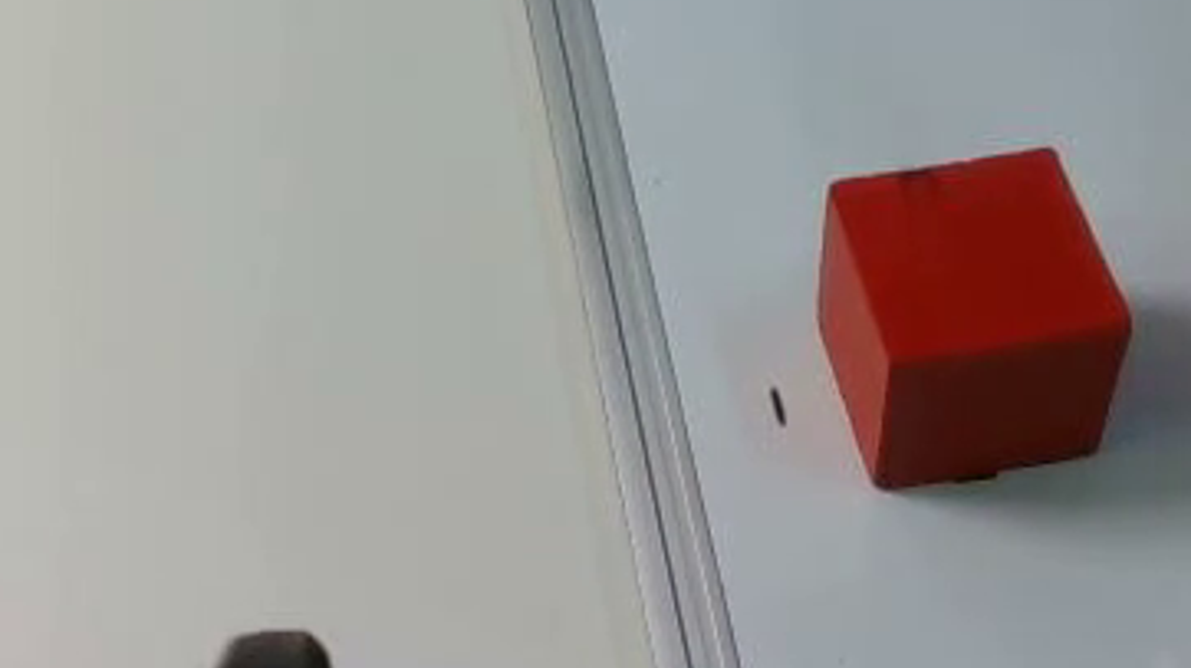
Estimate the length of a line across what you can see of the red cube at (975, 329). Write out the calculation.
Actual size ≈ 6.8 cm
Edge pixels: (950, 165), (998, 471)
Apparent size = √((998 - 950)² + (471 - 165)²) = 310 px
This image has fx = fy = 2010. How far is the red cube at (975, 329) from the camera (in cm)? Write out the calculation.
Distance from the camera = focal length × actual size / apparent size = 2010 × 6.8 / 310 = 44.1 cm
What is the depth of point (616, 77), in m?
0.540
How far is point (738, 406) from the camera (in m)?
0.466
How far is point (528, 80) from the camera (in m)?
0.544
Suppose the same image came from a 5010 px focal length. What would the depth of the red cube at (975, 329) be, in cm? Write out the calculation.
Distance from the camera = focal length × actual size / apparent size = 5010 × 6.8 / 310 = 109.9 cm
